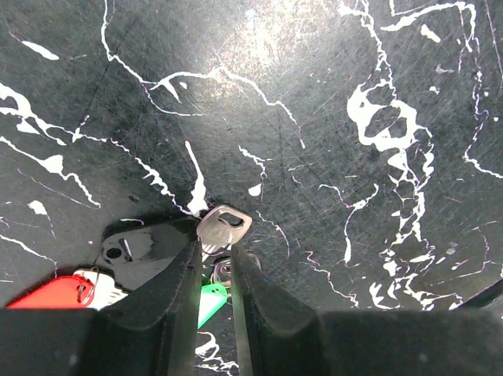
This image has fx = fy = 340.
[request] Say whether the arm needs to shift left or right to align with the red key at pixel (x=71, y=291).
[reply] Should be left.
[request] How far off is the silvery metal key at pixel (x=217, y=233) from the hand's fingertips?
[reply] Roughly 1.1 cm.
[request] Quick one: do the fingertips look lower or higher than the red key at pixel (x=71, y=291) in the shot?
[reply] The fingertips are higher in the shot.
